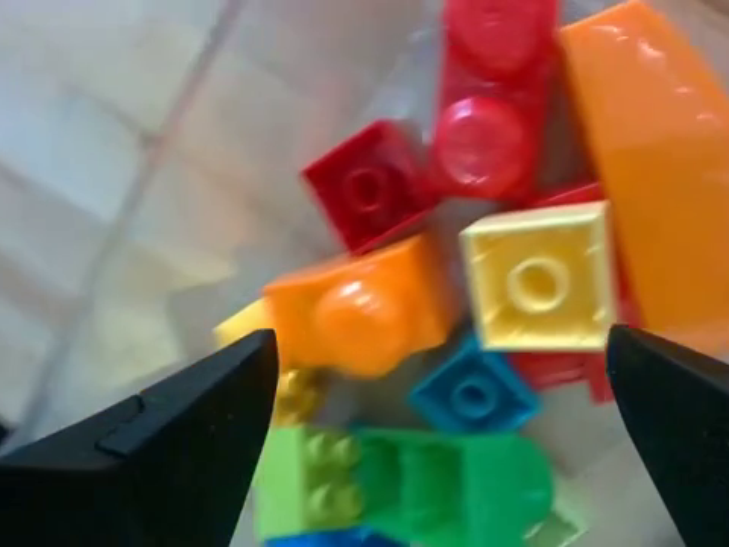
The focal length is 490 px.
Say the depth of pixel (x=631, y=313).
A) 13 cm
B) 2 cm
C) 3 cm
D) 6 cm
A) 13 cm
Need depth of pixel (x=237, y=297) from the camera.
A) 4 cm
B) 21 cm
C) 7 cm
D) 12 cm
B) 21 cm
Along the viewing direction, how far away is pixel (x=488, y=471)?
A) 13 cm
B) 138 cm
C) 29 cm
D) 63 cm
A) 13 cm
Estimate the true distance between pixel (x=631, y=313) and pixel (x=268, y=170).
A) 13 cm
B) 9 cm
C) 6 cm
D) 20 cm
A) 13 cm
